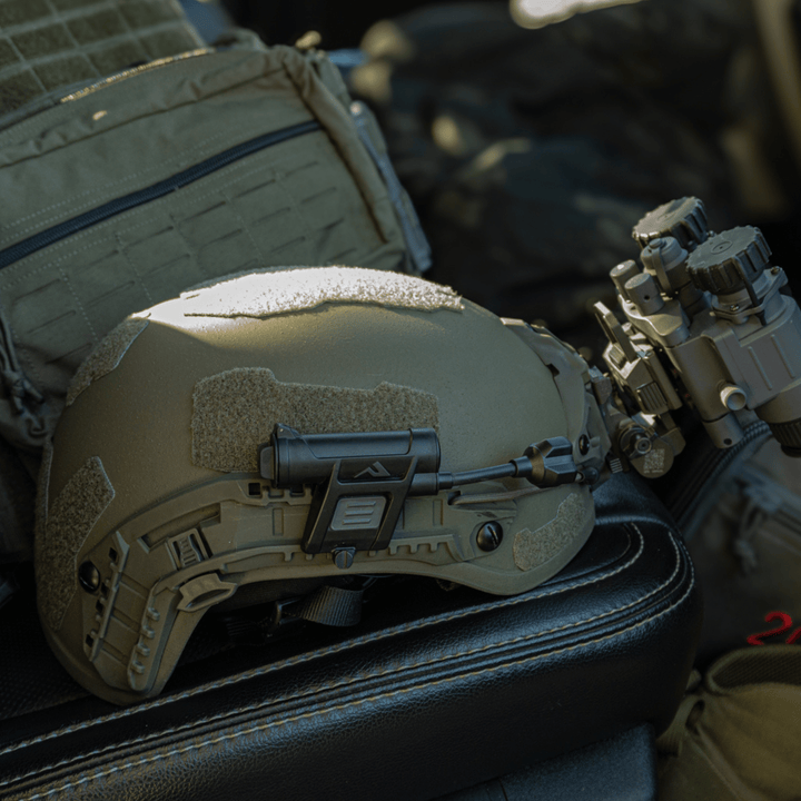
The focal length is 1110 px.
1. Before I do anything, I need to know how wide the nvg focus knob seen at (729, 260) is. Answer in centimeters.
3.8 cm or so.
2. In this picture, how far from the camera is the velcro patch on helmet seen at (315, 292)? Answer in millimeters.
Looks like 535 mm.
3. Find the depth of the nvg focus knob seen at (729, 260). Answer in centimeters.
Around 50.8 cm.
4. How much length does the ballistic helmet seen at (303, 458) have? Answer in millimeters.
262 mm, roughly.
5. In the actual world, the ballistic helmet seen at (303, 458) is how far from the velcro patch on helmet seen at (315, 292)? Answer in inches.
They're about 3.7 in apart.
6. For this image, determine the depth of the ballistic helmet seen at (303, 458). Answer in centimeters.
Depth: 48.0 cm.
